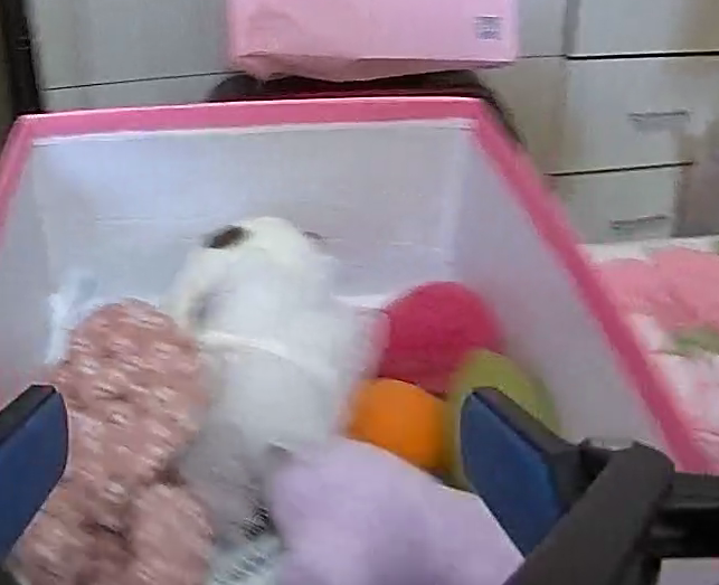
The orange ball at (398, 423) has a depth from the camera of 30.9 centimeters.
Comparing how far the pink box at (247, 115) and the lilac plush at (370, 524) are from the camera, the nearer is the lilac plush.
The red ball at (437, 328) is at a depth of 35.9 centimeters.
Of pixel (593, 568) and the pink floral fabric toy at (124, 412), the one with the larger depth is the pink floral fabric toy at (124, 412).
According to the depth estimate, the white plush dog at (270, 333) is 27.9 centimeters from the camera.
